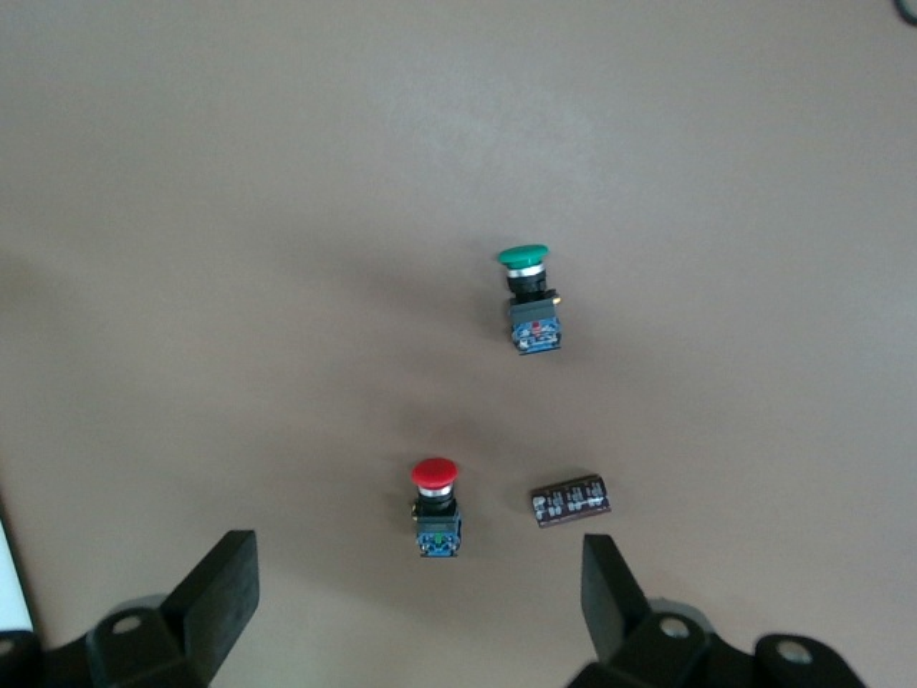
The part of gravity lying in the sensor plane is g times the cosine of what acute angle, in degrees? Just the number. 76
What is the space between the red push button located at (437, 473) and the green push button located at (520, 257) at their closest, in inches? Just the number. 7
